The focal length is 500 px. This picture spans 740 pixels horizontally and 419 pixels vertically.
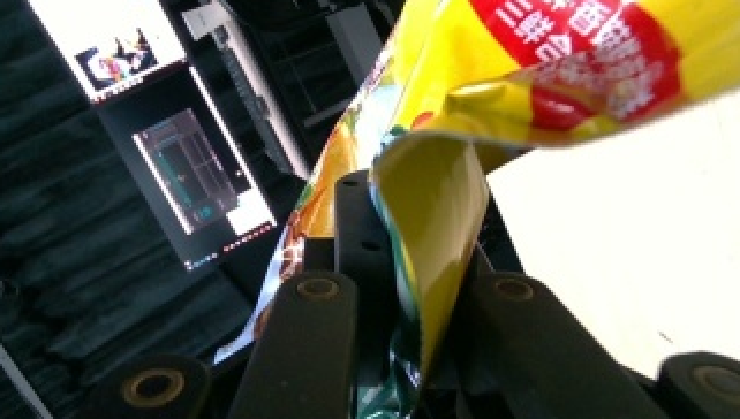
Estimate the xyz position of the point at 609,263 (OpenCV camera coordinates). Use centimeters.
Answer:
(22.3, 5.1, 47.3)

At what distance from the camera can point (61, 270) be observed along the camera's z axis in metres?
2.253

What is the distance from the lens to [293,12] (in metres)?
1.239

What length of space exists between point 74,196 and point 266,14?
1533mm

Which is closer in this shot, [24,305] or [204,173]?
[204,173]

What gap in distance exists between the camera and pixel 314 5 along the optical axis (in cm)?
126.6

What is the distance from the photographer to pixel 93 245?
2.260 m

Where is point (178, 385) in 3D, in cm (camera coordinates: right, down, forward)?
(-2.3, 2.1, 5.9)

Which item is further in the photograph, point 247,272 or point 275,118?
point 247,272

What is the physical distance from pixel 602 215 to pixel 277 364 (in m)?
0.441

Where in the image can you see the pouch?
(577, 31)

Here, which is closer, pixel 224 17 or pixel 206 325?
pixel 224 17

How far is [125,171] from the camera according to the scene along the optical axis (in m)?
2.230

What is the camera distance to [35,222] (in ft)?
7.247

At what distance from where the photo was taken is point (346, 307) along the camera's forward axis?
0.072 m

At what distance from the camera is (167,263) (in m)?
2.324

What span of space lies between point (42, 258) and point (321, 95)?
148.7cm

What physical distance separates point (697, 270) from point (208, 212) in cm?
169.9
